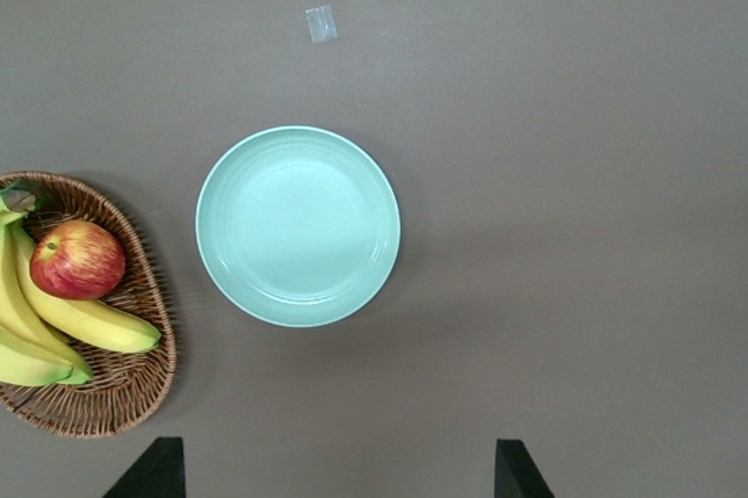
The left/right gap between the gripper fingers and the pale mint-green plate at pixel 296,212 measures 6.8cm to the left.
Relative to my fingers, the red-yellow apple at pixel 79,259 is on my left.
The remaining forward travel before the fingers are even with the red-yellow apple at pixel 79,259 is 30.1cm.
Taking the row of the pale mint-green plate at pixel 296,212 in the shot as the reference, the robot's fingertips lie below it.
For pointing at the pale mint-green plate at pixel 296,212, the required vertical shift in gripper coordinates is up.
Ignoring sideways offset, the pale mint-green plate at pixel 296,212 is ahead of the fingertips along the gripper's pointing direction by 36.9cm.
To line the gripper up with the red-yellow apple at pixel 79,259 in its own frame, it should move 25.1cm to the left and 2.9cm up.
